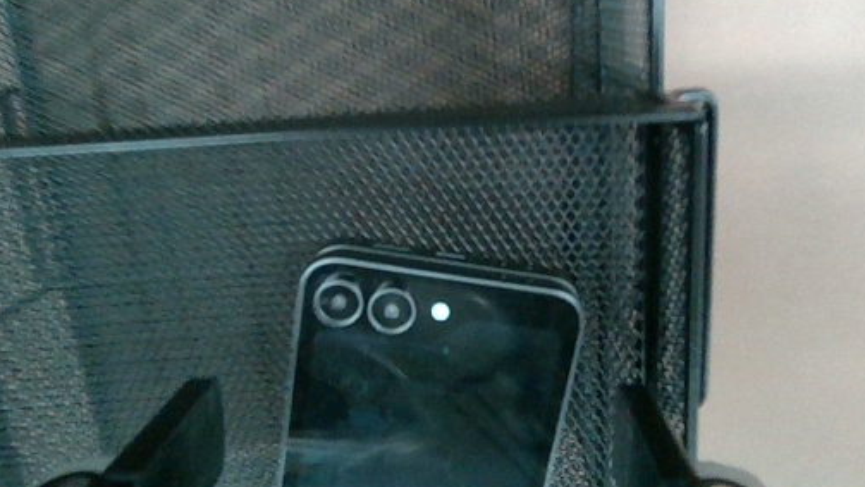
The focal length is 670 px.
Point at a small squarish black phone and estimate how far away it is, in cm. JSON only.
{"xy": [432, 422], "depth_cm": 18.5}
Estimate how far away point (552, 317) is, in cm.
18.1
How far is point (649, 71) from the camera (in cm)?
17.0
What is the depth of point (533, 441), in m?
0.188
